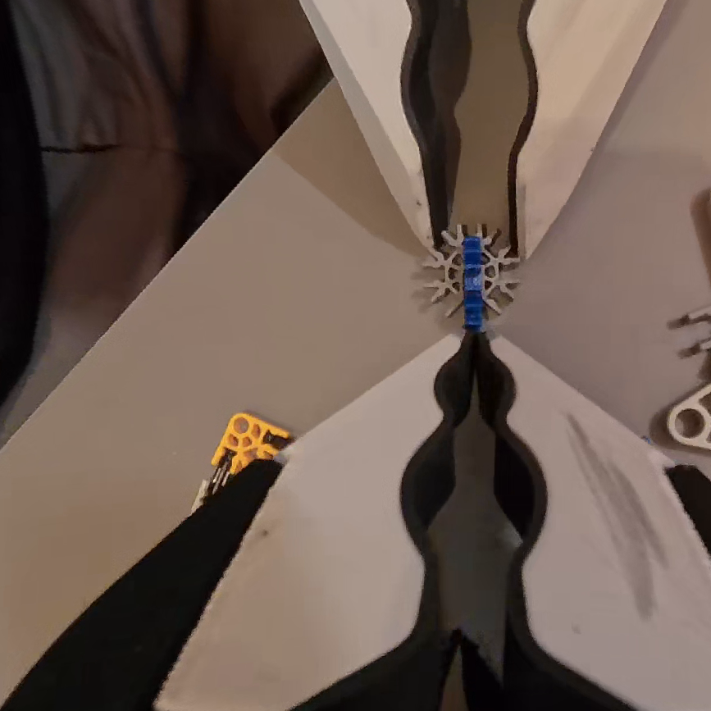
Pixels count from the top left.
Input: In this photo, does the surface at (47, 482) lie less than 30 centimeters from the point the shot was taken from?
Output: yes
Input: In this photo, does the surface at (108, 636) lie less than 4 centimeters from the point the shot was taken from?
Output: no
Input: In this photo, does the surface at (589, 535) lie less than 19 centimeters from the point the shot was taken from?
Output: yes
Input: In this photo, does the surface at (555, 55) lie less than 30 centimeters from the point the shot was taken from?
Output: yes
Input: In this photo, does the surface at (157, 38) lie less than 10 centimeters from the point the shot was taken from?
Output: no
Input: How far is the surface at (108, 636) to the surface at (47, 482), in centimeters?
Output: It comes to 11.7 centimeters.
